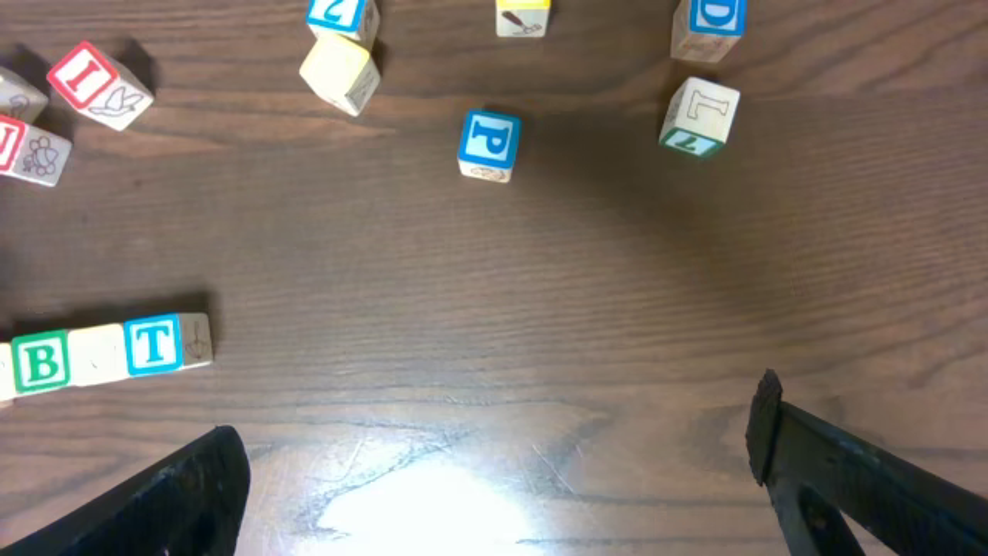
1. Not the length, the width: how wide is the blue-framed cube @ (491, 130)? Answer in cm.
roughly 3 centimetres
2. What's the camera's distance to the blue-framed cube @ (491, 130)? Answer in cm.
That's 27 centimetres.
